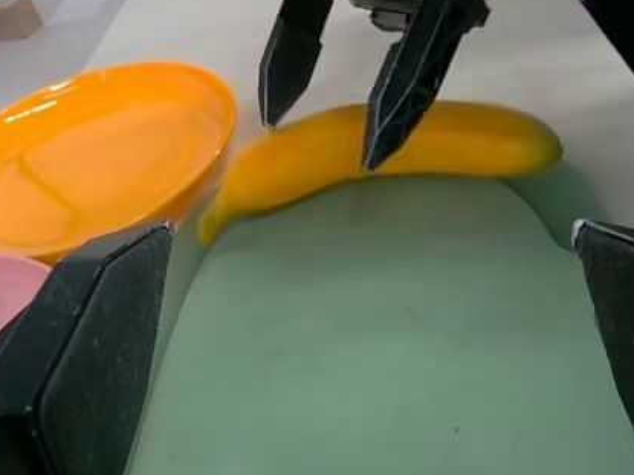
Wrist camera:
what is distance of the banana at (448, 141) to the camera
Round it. approx. 28 centimetres
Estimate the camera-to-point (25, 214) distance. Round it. approx. 36 centimetres
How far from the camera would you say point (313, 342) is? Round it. approx. 25 centimetres
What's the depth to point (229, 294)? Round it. approx. 28 centimetres
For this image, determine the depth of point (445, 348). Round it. approx. 23 centimetres
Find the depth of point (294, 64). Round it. approx. 31 centimetres
